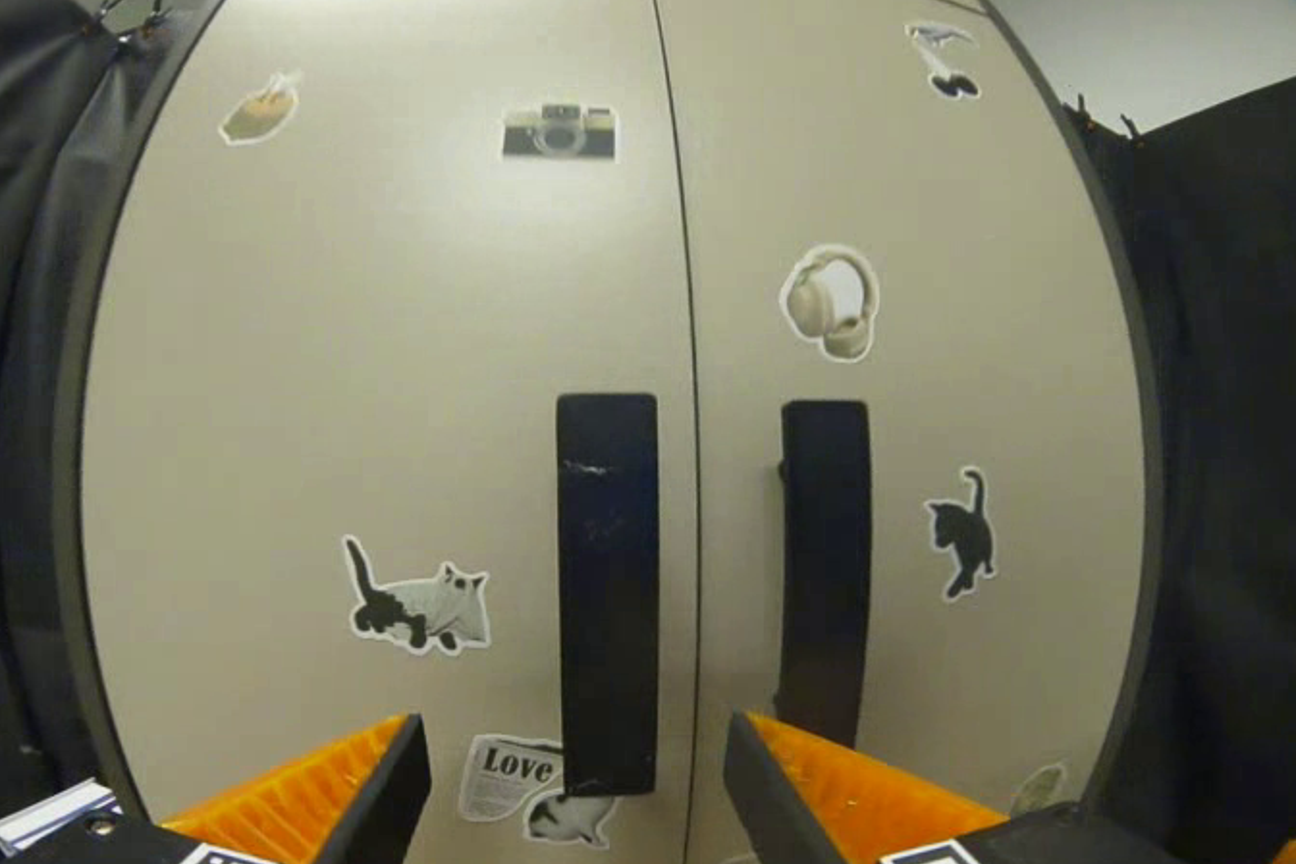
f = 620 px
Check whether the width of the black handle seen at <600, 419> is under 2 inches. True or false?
True.
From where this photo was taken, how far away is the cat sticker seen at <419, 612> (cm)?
Somewhere near 19.4 centimetres.
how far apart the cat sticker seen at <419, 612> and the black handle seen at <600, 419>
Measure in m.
Straight line: 0.095 metres.
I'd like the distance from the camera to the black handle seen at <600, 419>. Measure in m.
The depth is 0.169 metres.
